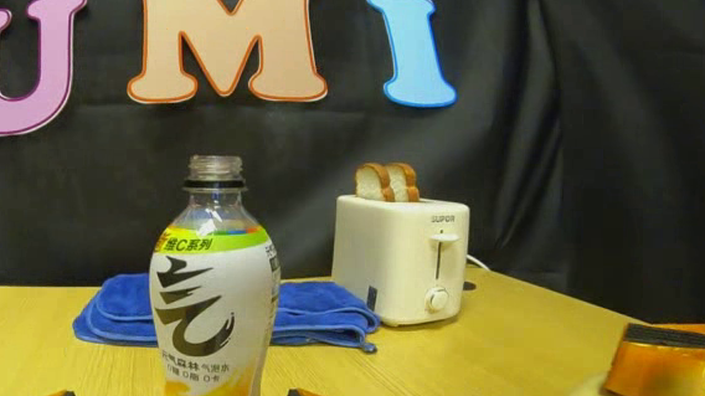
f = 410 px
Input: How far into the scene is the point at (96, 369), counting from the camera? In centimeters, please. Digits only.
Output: 27.2
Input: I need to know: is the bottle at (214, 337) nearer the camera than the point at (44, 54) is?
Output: Yes.
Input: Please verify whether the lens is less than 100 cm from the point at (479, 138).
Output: Yes.
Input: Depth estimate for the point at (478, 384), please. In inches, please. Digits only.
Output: 13.0
